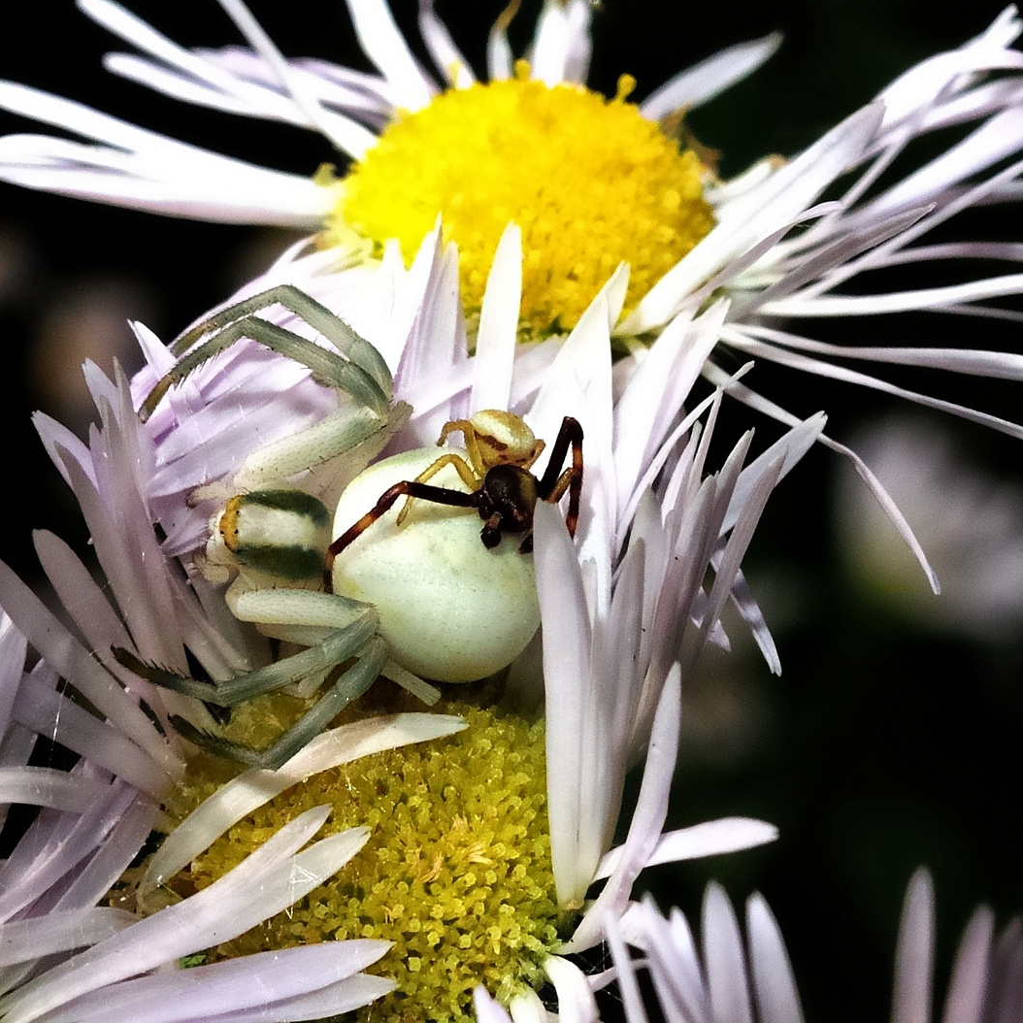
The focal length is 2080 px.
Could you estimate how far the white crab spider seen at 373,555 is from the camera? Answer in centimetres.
Approximately 5.7cm.
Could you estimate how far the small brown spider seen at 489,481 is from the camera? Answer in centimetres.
Approximately 5.7cm.
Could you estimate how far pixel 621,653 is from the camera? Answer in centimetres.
Approximately 5.5cm.
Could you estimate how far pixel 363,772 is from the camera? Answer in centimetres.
Approximately 5.7cm.
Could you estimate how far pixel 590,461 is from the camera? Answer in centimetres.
Approximately 5.9cm.
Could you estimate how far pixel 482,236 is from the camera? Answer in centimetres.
Approximately 6.5cm.
